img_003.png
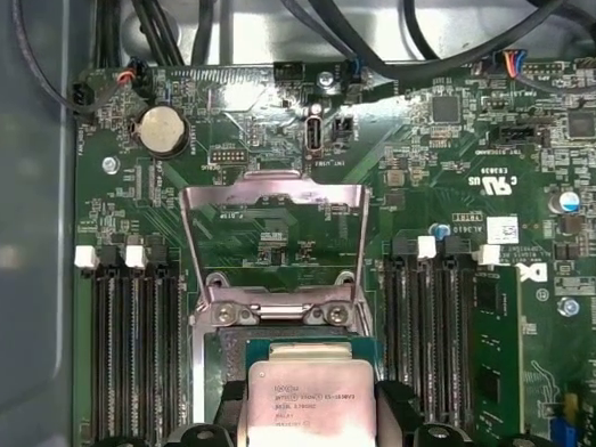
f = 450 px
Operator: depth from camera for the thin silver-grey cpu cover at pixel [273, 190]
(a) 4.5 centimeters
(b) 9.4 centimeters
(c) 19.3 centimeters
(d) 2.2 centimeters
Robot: c
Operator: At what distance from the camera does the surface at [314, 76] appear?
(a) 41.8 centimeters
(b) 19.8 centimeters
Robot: b
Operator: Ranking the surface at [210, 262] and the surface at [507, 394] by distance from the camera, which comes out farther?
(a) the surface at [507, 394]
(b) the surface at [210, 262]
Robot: b
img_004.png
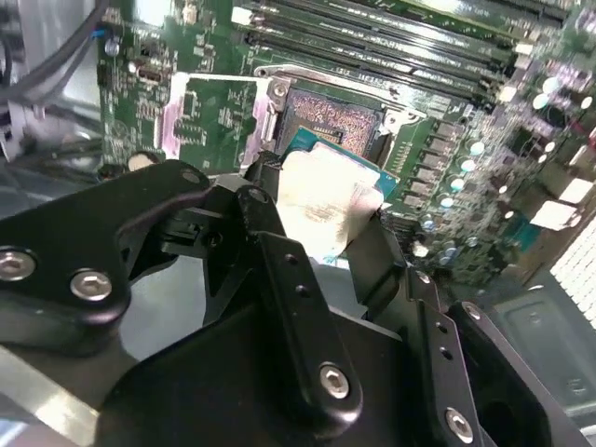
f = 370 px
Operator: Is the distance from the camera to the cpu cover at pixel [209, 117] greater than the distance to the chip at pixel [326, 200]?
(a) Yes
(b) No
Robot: a
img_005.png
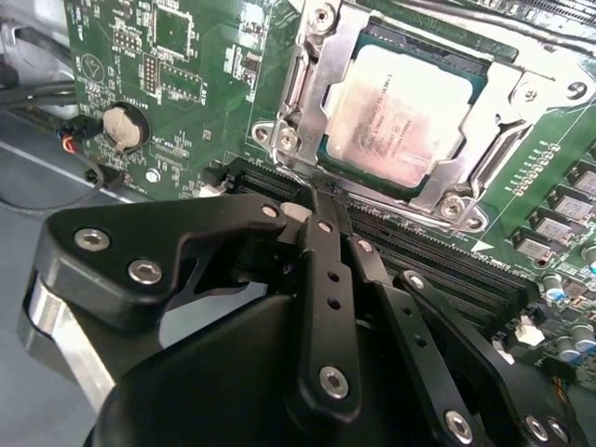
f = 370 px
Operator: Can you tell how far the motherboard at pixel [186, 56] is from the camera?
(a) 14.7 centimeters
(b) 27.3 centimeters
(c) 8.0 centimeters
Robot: a
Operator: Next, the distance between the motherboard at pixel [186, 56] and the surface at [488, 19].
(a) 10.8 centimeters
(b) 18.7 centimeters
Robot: a
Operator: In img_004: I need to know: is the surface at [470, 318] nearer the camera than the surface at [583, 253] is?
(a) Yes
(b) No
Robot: a
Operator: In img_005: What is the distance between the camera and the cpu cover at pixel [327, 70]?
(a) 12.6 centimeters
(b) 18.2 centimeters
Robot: a
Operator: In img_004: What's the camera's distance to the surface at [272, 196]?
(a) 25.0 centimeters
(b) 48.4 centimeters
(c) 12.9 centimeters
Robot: c
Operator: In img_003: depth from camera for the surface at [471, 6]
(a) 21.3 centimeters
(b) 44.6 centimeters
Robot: a
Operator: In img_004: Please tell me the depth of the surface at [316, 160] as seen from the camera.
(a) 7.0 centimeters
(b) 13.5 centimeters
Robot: b
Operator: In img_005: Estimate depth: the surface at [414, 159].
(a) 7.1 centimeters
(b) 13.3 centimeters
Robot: b
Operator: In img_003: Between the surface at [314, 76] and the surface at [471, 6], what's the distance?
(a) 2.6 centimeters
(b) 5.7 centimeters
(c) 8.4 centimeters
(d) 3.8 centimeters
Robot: c
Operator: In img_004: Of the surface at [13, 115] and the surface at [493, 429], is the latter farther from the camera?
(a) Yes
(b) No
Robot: b
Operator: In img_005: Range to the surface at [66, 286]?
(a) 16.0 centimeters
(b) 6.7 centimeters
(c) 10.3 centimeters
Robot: b
